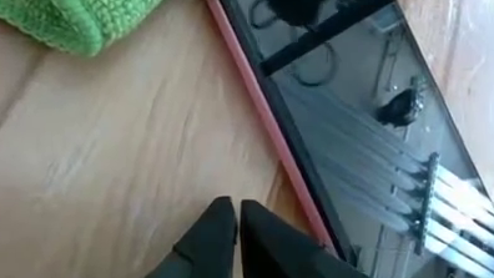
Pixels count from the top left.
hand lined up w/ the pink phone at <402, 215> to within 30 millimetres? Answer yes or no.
No.
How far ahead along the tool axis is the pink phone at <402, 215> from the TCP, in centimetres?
Approx. 1.8 centimetres.
